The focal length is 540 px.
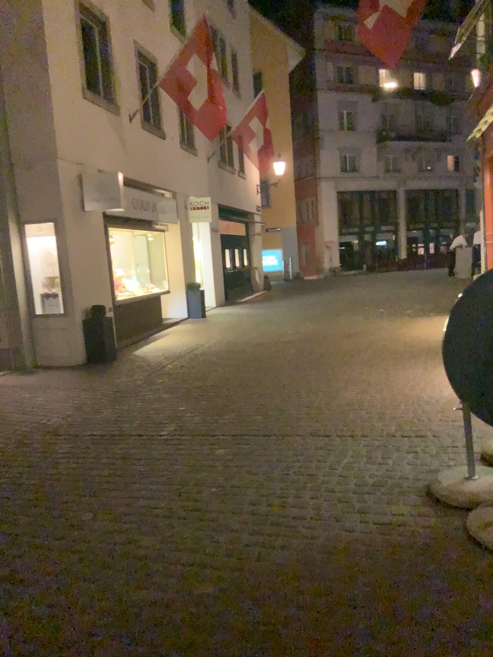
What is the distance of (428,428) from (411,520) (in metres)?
1.38

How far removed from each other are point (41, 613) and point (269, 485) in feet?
5.09

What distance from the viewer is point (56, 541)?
124 inches

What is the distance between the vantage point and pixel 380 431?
13.9ft

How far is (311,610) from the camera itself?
2277mm

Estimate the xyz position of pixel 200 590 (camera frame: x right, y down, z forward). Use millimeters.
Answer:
(-208, 1242, 2514)

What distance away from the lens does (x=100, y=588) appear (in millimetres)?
2645

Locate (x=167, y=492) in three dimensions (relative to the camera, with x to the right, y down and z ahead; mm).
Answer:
(-525, 1147, 3641)

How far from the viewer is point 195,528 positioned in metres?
3.10

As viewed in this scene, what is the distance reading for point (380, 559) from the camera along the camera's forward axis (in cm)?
256

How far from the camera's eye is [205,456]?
4234 mm

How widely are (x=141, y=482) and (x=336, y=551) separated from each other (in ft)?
5.52

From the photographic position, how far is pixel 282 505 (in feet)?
10.7

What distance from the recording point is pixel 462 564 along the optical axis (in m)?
2.46

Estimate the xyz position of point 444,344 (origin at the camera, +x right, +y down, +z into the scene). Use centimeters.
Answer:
(111, 13, 305)
